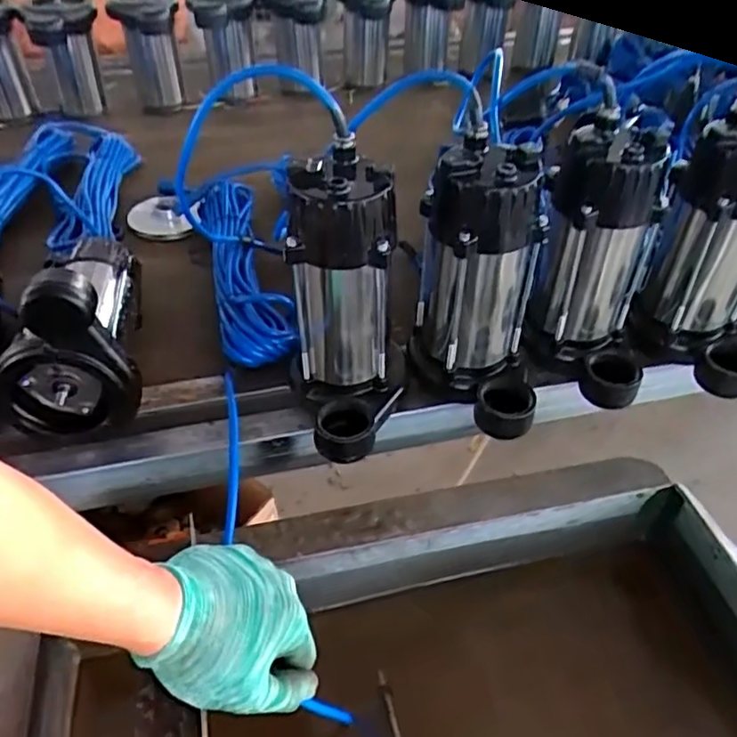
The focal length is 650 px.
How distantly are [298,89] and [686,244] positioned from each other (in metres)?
0.95

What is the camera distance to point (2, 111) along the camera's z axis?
1.29m

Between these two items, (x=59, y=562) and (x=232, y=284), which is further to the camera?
(x=232, y=284)

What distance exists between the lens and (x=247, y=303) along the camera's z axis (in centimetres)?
69.4

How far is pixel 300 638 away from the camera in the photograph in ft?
1.43

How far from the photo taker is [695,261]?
65.1 cm

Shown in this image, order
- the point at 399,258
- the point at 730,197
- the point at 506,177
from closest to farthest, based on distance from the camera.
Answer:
the point at 506,177 → the point at 730,197 → the point at 399,258

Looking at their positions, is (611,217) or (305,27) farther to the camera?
(305,27)

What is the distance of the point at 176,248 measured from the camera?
0.92 m

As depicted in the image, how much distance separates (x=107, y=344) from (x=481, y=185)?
34.9cm

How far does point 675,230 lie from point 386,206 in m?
0.33

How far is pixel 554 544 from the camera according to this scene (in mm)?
623

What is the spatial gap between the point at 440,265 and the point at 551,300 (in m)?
0.15

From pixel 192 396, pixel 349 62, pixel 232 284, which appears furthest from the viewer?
pixel 349 62

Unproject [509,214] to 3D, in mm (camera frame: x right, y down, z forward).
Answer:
(116, -127, 531)

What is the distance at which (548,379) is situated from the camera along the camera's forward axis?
0.69 meters

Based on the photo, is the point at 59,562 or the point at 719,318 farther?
the point at 719,318

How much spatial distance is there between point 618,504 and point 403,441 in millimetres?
218

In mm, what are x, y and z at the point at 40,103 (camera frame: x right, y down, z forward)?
(-618, -499, 1217)

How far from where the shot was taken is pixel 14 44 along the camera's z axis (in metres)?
1.10

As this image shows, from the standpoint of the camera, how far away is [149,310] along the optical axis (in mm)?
896

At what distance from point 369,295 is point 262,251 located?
0.30 metres

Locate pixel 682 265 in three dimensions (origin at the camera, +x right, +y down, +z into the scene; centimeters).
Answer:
(32.8, -10.7, 67.4)
